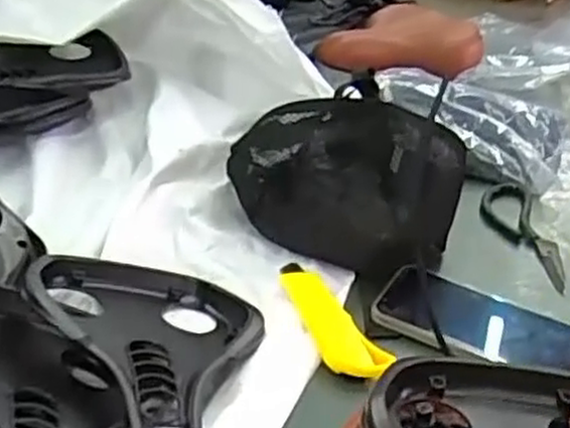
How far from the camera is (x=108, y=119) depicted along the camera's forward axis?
2.727 feet

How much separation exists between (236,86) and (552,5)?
2.537 feet

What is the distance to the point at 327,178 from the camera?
0.683 m

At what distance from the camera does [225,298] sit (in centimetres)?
62.4

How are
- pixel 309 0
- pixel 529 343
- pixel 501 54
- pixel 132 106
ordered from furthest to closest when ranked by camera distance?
1. pixel 309 0
2. pixel 501 54
3. pixel 132 106
4. pixel 529 343

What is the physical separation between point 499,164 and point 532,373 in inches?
14.75

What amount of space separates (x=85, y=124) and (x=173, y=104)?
4.18 inches

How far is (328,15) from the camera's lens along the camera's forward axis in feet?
3.972

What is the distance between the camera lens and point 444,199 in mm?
667

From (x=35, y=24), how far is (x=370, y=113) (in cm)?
47.6

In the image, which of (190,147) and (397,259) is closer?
(397,259)

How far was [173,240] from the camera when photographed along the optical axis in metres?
0.667

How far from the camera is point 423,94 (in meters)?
0.855

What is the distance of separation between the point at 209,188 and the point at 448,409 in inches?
14.36

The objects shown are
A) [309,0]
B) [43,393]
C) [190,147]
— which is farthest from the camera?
[309,0]

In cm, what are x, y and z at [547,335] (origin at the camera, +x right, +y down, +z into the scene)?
(20.7, 9.6, 58.8)

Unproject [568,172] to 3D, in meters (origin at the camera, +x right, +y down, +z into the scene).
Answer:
(0.315, -0.045, 0.813)

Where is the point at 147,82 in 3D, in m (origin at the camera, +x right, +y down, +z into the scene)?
(-0.169, -0.163, 0.921)

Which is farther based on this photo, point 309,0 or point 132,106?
point 309,0

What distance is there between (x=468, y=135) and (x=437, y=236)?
0.197m

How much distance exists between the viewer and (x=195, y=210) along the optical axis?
697mm

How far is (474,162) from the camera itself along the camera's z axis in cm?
80.8

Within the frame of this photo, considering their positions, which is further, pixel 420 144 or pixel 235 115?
pixel 235 115
